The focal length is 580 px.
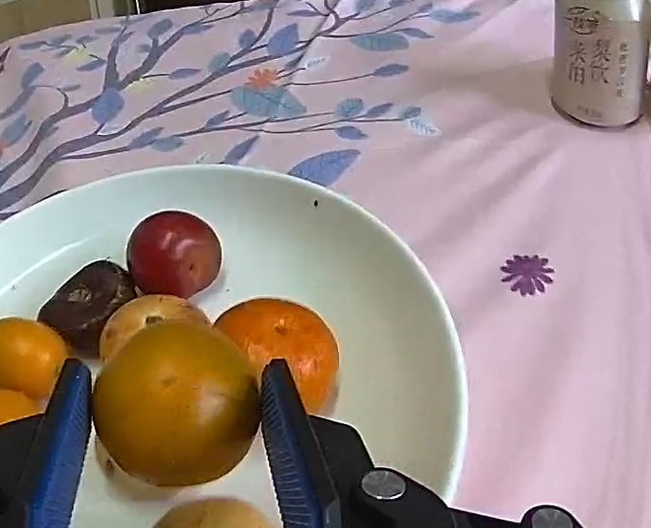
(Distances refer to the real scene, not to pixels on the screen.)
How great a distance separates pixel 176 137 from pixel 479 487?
0.972 ft

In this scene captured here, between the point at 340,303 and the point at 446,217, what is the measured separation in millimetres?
88

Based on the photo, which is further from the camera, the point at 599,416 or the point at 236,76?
the point at 236,76

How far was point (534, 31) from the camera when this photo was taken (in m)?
0.422

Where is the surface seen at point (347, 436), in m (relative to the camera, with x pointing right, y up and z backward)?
(0.005, -0.030, -0.100)

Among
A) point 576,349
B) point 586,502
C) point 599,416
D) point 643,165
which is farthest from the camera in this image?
point 643,165

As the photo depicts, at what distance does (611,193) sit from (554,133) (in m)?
0.062

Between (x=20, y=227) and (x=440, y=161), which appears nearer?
(x=20, y=227)

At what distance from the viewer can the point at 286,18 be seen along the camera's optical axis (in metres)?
0.476

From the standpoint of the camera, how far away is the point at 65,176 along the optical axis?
35.1 centimetres

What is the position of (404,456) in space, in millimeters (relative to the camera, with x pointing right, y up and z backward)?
(27, -61, -178)

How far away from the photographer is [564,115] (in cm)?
34.7

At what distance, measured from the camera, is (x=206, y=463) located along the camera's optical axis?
0.368ft

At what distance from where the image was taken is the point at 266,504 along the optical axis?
0.611 ft

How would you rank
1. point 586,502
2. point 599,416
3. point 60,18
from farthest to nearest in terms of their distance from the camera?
point 60,18 → point 599,416 → point 586,502

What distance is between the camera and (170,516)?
15.2cm

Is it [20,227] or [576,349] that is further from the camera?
[20,227]

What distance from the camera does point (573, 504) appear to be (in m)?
0.179

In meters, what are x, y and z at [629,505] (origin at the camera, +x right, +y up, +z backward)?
(0.115, -0.085, -0.174)

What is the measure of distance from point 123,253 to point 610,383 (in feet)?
0.760

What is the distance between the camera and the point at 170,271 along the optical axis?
23.2cm

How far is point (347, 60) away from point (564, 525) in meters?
0.392

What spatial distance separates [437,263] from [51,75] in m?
0.408
